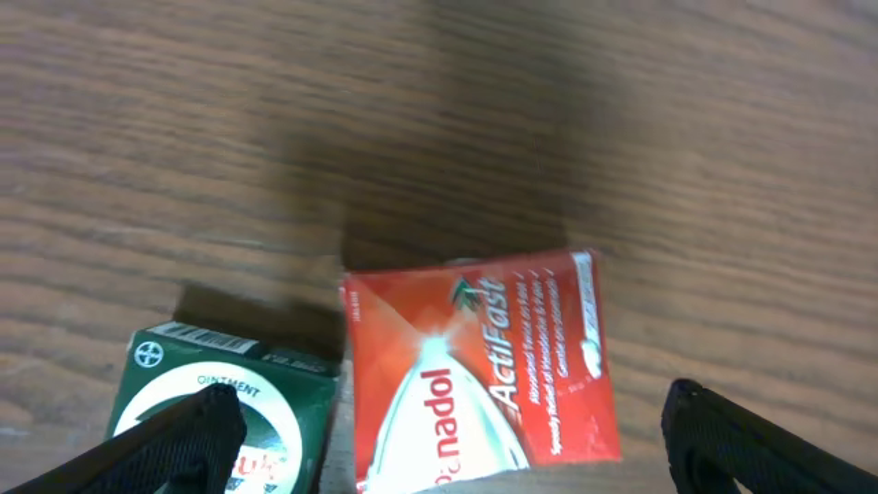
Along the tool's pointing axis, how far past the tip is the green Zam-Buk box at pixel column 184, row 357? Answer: 3.6 centimetres
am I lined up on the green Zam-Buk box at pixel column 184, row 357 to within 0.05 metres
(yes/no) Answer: No
